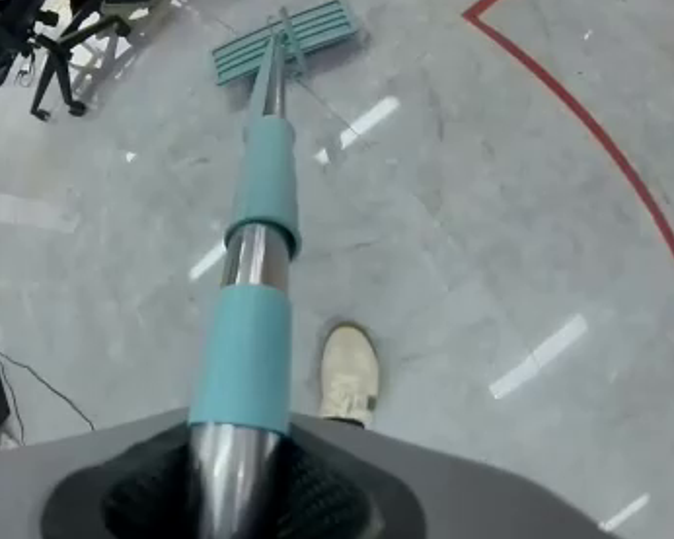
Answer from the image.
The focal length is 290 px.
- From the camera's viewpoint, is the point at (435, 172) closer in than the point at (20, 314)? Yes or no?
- Yes.
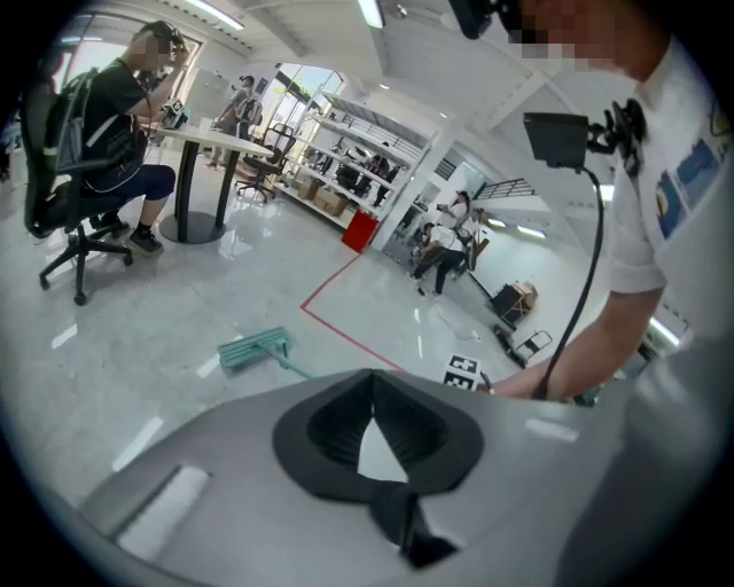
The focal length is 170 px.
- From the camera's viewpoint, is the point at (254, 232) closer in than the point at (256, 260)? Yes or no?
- No.
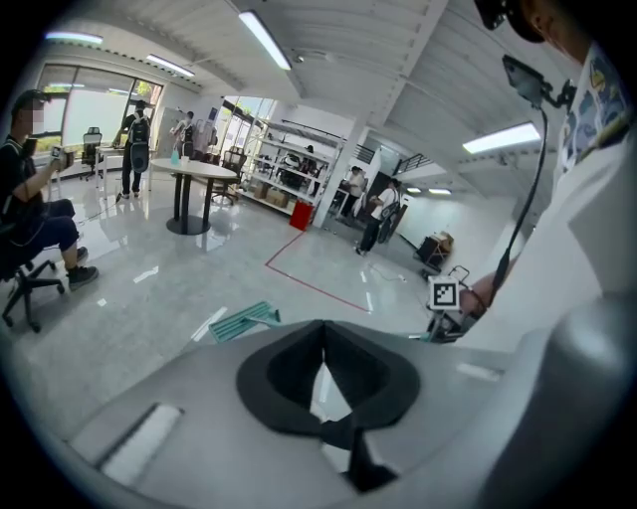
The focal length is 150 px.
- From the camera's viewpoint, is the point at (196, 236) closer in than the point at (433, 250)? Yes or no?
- Yes.
